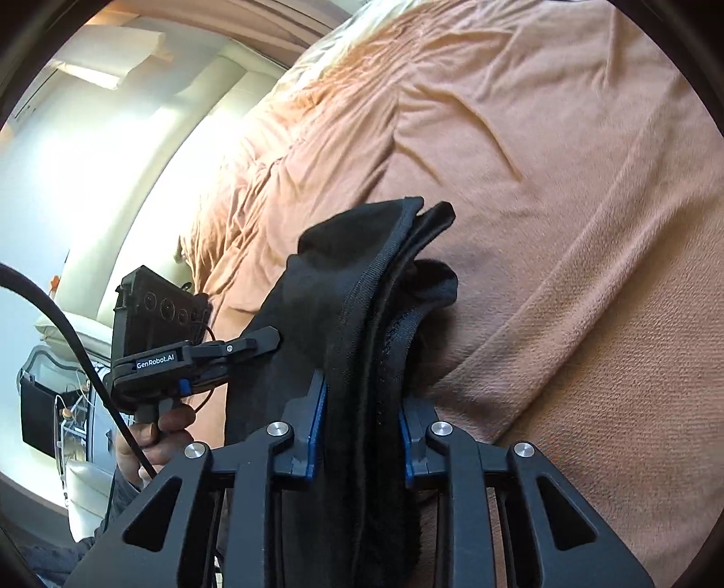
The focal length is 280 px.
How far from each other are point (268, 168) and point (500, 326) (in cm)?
52.2

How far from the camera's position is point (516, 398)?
0.097 metres

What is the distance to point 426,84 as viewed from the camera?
0.717ft

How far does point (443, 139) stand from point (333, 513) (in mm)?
246

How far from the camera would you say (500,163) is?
0.142m

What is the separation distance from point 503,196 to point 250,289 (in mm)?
301

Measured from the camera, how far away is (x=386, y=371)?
9.2 cm

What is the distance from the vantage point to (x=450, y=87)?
7.66 inches

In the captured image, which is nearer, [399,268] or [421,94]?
[399,268]

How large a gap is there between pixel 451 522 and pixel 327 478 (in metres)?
0.053

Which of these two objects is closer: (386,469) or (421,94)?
(386,469)

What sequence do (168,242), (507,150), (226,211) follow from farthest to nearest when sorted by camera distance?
(168,242)
(226,211)
(507,150)

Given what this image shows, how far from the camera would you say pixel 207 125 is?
1.007 meters

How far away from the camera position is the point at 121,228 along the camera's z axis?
2.664 feet

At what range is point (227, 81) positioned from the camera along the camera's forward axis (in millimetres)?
1045

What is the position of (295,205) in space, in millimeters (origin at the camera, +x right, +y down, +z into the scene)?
(-77, -131, 338)

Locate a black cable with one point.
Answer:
(66, 327)

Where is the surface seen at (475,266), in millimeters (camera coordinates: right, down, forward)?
(63, -22, 138)

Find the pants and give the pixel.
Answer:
[343, 308]
